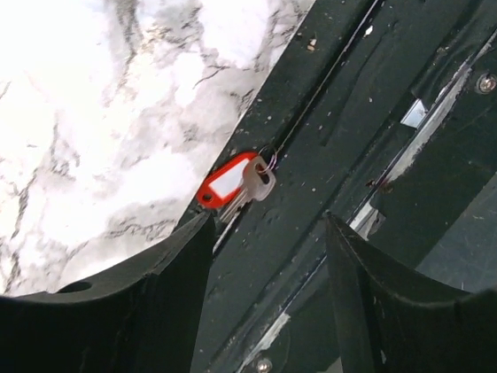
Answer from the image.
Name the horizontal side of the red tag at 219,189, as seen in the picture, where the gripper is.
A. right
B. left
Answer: A
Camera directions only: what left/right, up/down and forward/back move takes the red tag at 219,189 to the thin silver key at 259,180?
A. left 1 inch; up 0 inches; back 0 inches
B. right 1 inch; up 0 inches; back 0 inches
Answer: B
